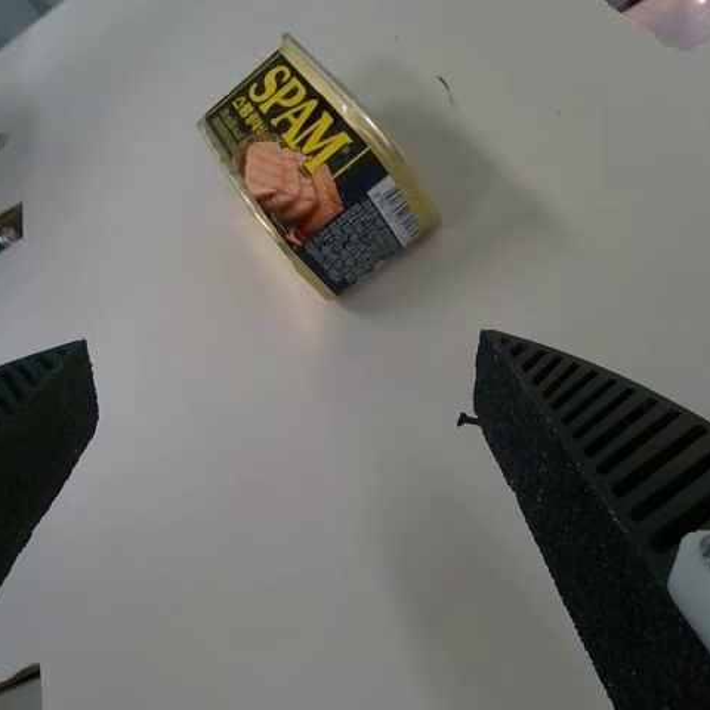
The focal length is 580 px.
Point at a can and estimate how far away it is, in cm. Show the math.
Location: (318, 173)
Opposite edges: (255, 214), (372, 121)
Apparent size = √((372 − 255)² + (214 − 121)²) = 149 px
Real size ≈ 4.8 cm
Depth = focal length × real size ÷ apparent size = 580 × 4.8 ÷ 149 = 18.7 cm
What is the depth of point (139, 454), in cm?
23.8
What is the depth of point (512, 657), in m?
0.151
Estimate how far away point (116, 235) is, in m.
0.311
